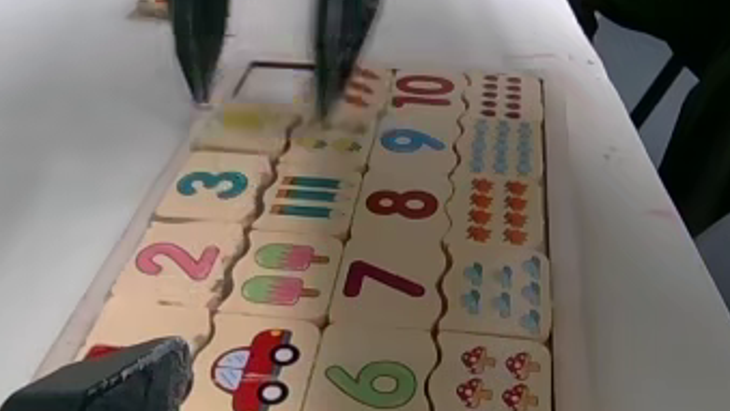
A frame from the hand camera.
### The camera is staying still. Which way should the small tile move so it's centred from side to side in the photo?
left

### If the robot picked up the small tile, would it need to carry it left or right to reach the puzzle board at x=365, y=276?
left

### Check this for me: is the small tile narrower than 1.2 cm?
nope

